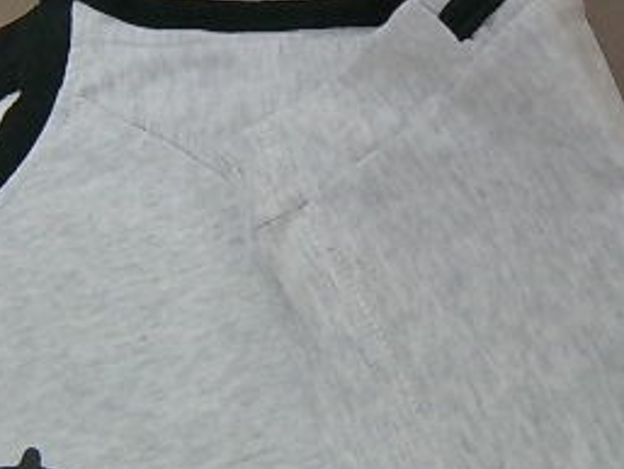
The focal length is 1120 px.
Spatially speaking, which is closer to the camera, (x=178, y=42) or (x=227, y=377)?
(x=227, y=377)

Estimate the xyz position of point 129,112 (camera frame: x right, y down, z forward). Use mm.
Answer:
(-63, -42, 401)

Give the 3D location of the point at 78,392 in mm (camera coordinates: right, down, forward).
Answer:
(-78, 53, 388)

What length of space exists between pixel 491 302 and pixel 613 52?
0.081 metres

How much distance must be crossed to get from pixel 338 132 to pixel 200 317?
0.076 m

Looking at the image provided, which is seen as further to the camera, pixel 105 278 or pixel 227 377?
pixel 105 278

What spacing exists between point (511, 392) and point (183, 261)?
0.412ft

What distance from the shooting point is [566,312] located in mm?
302

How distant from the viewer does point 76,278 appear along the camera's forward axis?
0.399 meters

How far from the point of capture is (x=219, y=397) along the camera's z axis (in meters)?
0.360

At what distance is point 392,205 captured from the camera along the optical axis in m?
0.338

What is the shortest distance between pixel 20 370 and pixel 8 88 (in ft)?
0.353

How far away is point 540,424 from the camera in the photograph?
300 millimetres

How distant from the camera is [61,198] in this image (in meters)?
0.410

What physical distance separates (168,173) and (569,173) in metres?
0.146

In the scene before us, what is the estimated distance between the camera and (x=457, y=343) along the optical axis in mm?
318

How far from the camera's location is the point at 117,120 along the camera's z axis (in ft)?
1.322

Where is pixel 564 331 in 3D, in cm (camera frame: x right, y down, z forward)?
(6.9, 2.7, 30.1)

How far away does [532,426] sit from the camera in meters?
0.301

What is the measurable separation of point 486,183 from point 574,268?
0.124 ft
